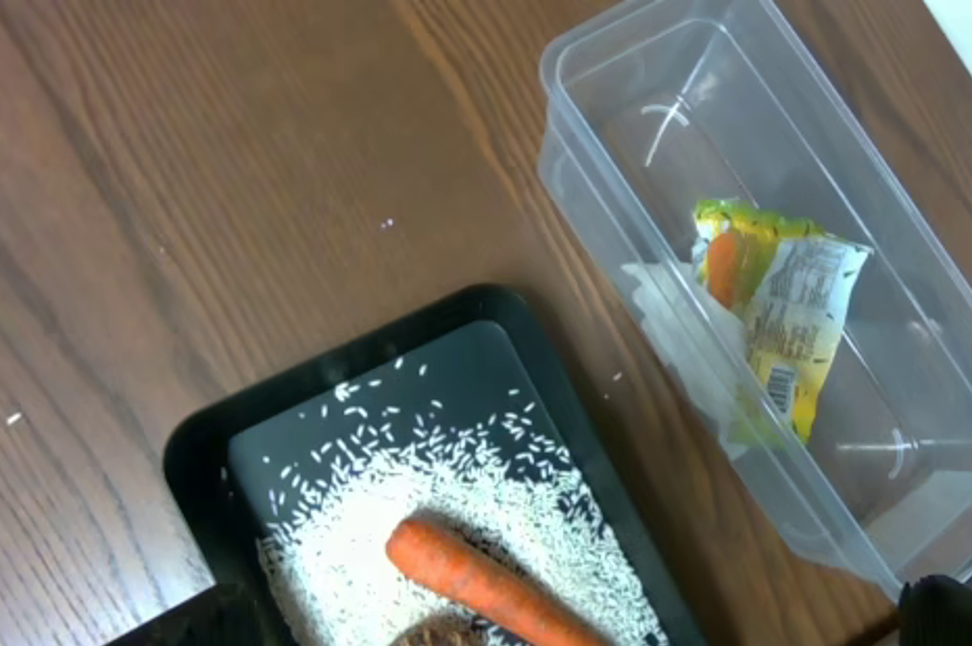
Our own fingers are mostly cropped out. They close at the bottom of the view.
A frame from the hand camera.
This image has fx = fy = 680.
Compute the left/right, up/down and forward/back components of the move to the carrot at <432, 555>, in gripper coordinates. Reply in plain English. The fingertips will meet the carrot at <432, 555> after a gripper-frame move of 73 millimeters left, 153 millimeters down and 188 millimeters forward.
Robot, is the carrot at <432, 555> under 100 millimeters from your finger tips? no
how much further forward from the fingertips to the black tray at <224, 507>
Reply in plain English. To be level with the black tray at <224, 507>, the gripper must still advance 202 millimeters.
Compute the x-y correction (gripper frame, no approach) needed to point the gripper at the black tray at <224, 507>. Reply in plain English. The sideways and vertical offset from the gripper's axis to the black tray at <224, 507> is 179 millimeters left and 135 millimeters down.
